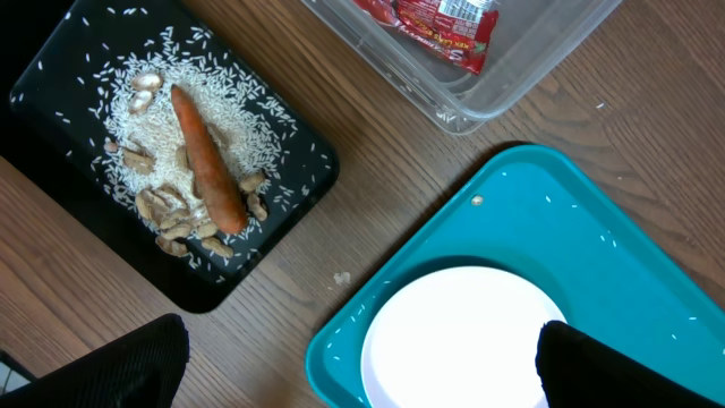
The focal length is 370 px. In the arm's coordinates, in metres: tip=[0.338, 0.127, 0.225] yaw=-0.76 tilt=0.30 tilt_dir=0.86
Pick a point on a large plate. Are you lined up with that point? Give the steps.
Large plate: pixel (454, 339)
Where the gripper would land: (367, 203)
Offset right in the image ≈ 0.081 m
Offset up in the image ≈ -0.123 m
Image right, in the arm's axes = (cos(yaw), sin(yaw)) = (cos(-0.76), sin(-0.76)) = (0.725, -0.689)
Image up, in the arm's axes = (-sin(yaw), cos(yaw)) = (0.689, 0.725)
Move = offset right · image right + offset up · image up = 0.081 · (0.725, -0.689) + (-0.123) · (0.689, 0.725) = (-0.026, -0.145) m
New position = tip + move = (0.338, 0.127) + (-0.026, -0.145) = (0.312, -0.018) m
Distance to move = √((-0.026)² + (-0.145)²) = 0.147 m
Lined up (within 0.02 m)? 0.147 ≥ 0.02, so no
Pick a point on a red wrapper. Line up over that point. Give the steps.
Red wrapper: pixel (445, 26)
Where the gripper would land: (367, 203)
Offset right in the image ≈ 0.057 m
Offset up in the image ≈ 0.138 m
Image right, in the arm's axes = (cos(yaw), sin(yaw)) = (cos(-0.76), sin(-0.76)) = (0.725, -0.689)
Image up, in the arm's axes = (-sin(yaw), cos(yaw)) = (0.689, 0.725)
Move = offset right · image right + offset up · image up = 0.057 · (0.725, -0.689) + 0.138 · (0.689, 0.725) = (0.136, 0.061) m
New position = tip + move = (0.338, 0.127) + (0.136, 0.061) = (0.474, 0.188) m
Distance to move = √(0.136² + 0.061²) = 0.149 m
Lined up before the move (within 0.02 m)? 0.149 ≥ 0.02, so no
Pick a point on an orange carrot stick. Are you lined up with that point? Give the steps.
Orange carrot stick: pixel (206, 158)
Where the gripper would land: (367, 203)
Offset right in the image ≈ -0.132 m
Offset up in the image ≈ 0.039 m
Image right, in the arm's axes = (cos(yaw), sin(yaw)) = (cos(-0.76), sin(-0.76)) = (0.725, -0.689)
Image up, in the arm's axes = (-sin(yaw), cos(yaw)) = (0.689, 0.725)
Move = offset right · image right + offset up · image up = -0.132 · (0.725, -0.689) + 0.039 · (0.689, 0.725) = (-0.069, 0.119) m
New position = tip + move = (0.338, 0.127) + (-0.069, 0.119) = (0.269, 0.246) m
Distance to move = √((-0.069)² + 0.119²) = 0.138 m
Lined up (within 0.02 m)? 0.138 ≥ 0.02, so no
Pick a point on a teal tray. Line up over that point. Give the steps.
Teal tray: pixel (634, 272)
Where the gripper would land: (367, 203)
Offset right in the image ≈ 0.236 m
Offset up in the image ≈ -0.057 m
Image right, in the arm's axes = (cos(yaw), sin(yaw)) = (cos(-0.76), sin(-0.76)) = (0.725, -0.689)
Image up, in the arm's axes = (-sin(yaw), cos(yaw)) = (0.689, 0.725)
Move = offset right · image right + offset up · image up = 0.236 · (0.725, -0.689) + (-0.057) · (0.689, 0.725) = (0.132, -0.204) m
New position = tip + move = (0.338, 0.127) + (0.132, -0.204) = (0.470, -0.077) m
Distance to move = √(0.132² + (-0.204)²) = 0.243 m
Lined up before the move (within 0.02 m)? 0.243 ≥ 0.02, so no
